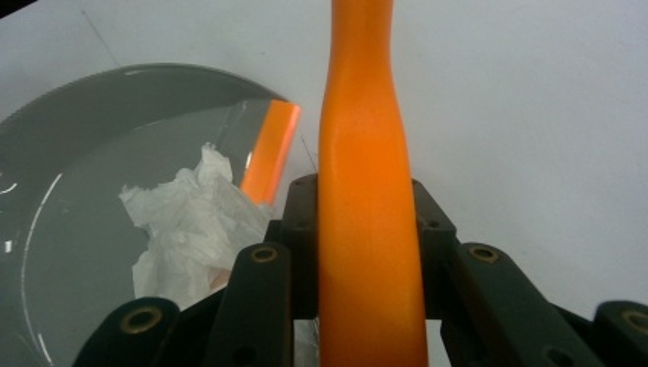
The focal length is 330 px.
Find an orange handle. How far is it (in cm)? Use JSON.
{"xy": [372, 314], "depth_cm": 7.0}
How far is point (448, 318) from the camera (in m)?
0.076
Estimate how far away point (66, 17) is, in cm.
26.3
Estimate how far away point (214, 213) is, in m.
0.164
